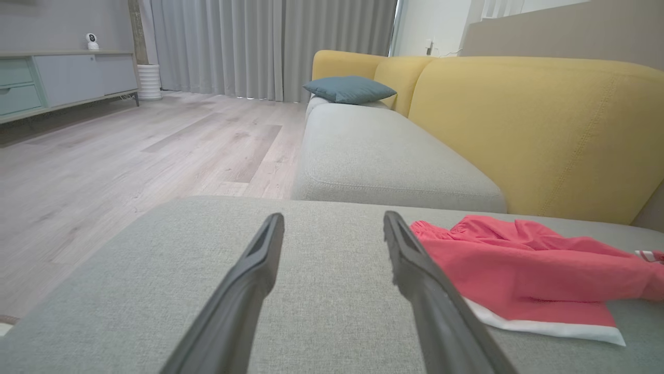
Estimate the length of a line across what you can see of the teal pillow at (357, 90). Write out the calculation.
Physical size: about 59.8 cm
Edges: (306, 90), (393, 90)
Size in pixels = 393 - 306 = 87 px
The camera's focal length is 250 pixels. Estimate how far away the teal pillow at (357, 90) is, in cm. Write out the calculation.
Distance = focal length * physical size / size in pixels = 250 * 59.8 / 87 = 171.8 cm
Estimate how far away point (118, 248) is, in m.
0.312
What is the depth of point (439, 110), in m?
1.174
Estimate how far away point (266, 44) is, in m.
3.201
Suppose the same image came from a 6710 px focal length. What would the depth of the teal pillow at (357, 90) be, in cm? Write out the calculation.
Distance = focal length * physical size / size in pixels = 6710 * 59.8 / 87 = 4612.2 cm
